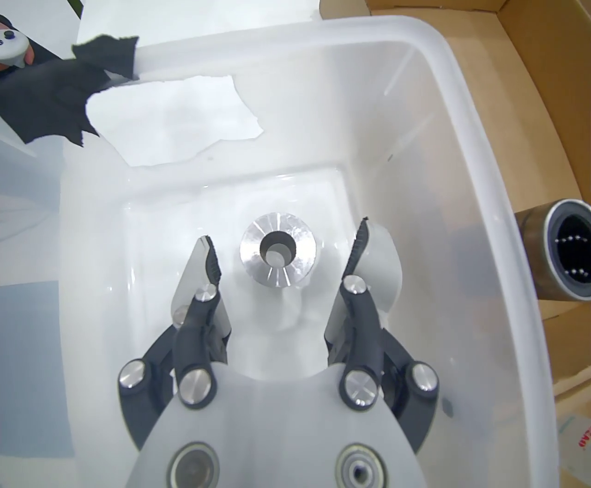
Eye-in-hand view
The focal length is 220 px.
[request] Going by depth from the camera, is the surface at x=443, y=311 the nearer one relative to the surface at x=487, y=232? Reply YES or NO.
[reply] NO
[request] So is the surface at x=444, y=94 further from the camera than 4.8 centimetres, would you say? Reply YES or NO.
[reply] YES
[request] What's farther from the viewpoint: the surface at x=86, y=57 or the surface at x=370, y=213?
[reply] the surface at x=370, y=213
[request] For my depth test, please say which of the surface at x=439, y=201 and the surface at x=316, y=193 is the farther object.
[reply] the surface at x=316, y=193
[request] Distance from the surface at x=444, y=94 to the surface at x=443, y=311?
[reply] about 8.7 centimetres
